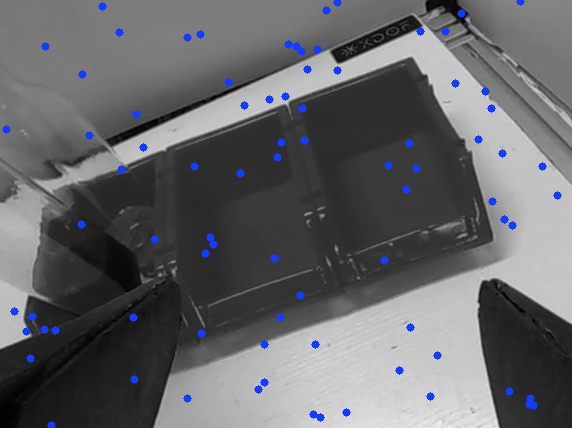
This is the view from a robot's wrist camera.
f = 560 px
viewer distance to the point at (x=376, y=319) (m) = 0.42
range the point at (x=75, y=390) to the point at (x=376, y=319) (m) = 0.35
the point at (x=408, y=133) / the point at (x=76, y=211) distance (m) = 0.30
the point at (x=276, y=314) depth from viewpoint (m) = 0.46
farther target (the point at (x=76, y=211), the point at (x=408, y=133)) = point at (x=408, y=133)
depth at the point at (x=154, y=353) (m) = 0.13
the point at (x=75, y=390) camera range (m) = 0.10
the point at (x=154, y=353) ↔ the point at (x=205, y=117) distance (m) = 0.56
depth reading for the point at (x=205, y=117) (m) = 0.67
